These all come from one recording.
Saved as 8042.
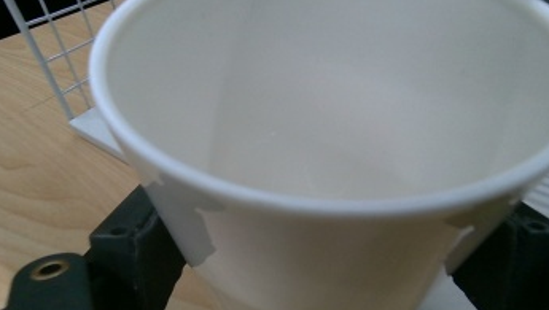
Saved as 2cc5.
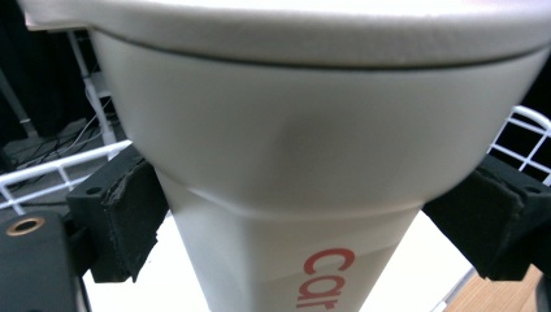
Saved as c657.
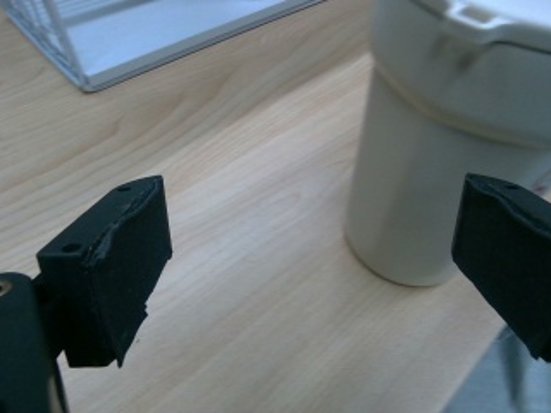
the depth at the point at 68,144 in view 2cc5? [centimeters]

166.4

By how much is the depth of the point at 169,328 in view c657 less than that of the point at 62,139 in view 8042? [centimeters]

9.8

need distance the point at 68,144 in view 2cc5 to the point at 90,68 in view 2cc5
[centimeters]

48.3

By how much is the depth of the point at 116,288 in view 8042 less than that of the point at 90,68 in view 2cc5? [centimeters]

147.7

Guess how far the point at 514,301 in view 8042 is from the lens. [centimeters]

7.0

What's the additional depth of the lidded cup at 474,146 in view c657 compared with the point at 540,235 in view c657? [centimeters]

4.9

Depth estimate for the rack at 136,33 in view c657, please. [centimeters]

31.1

